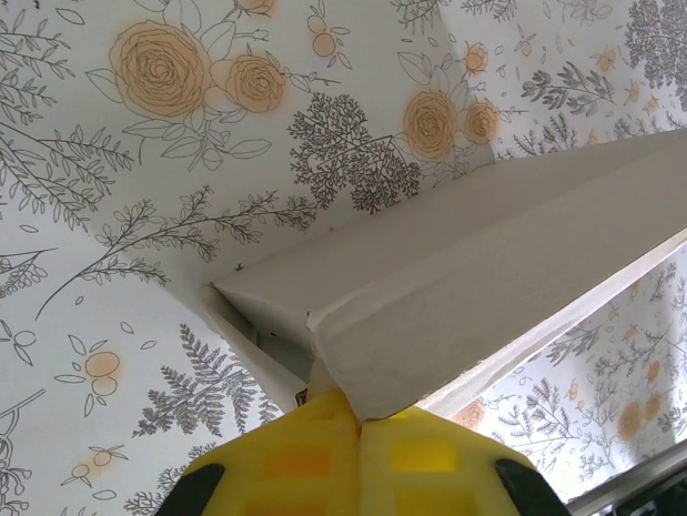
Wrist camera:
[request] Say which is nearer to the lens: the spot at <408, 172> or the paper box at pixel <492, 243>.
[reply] The paper box at pixel <492, 243>, it seems.
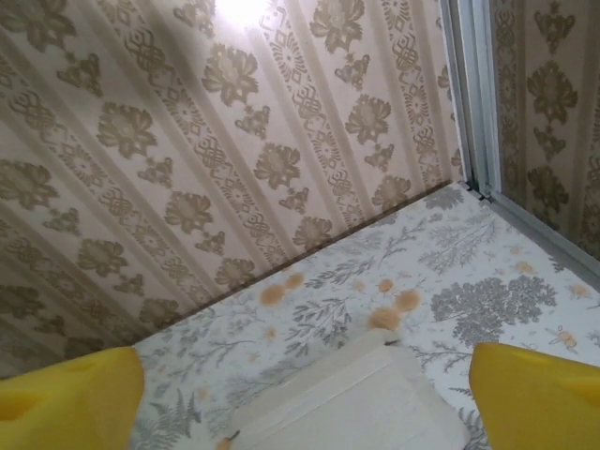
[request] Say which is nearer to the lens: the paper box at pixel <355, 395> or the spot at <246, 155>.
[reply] The paper box at pixel <355, 395>, it seems.
